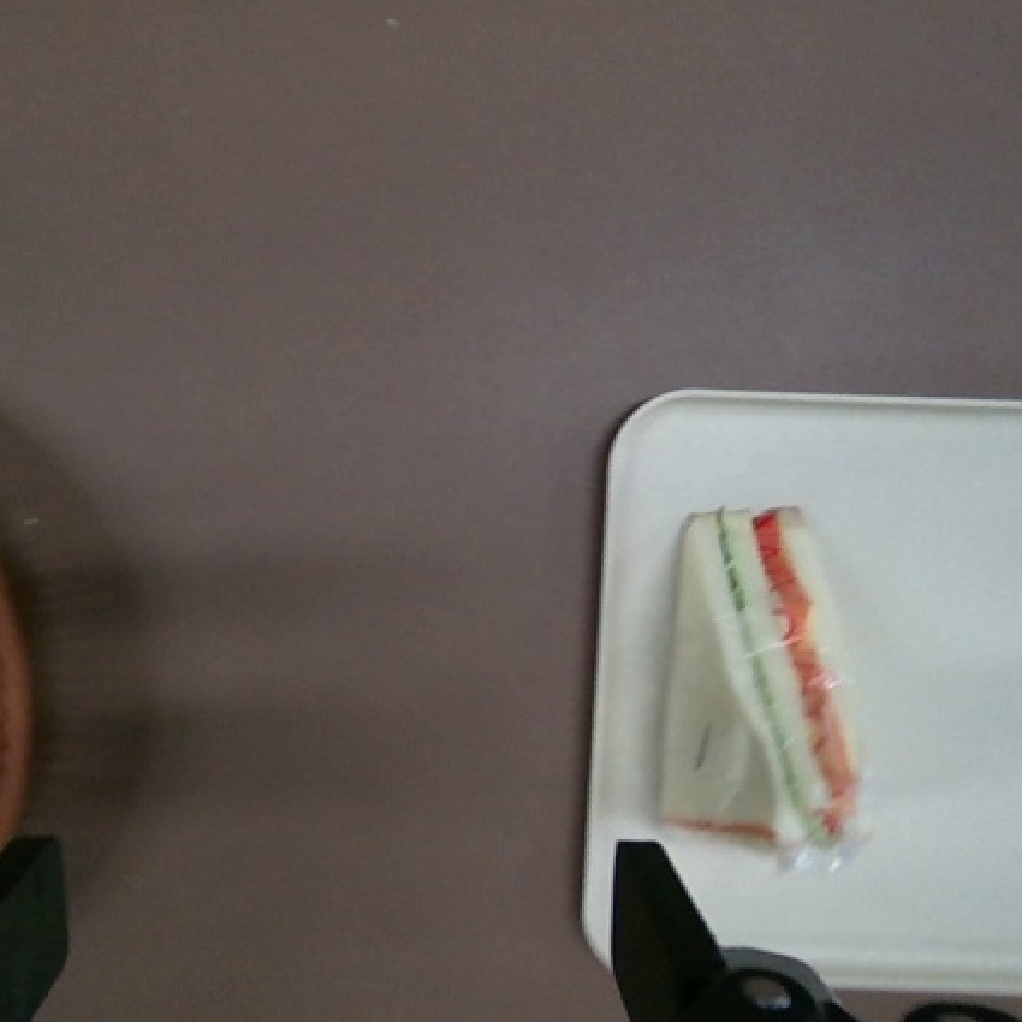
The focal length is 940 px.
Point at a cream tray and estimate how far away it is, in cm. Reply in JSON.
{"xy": [987, 566], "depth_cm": 40.9}
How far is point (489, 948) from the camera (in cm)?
43.5
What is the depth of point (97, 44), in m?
0.393
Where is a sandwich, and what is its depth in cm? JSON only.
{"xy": [761, 681], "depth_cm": 39.3}
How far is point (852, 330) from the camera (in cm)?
39.9
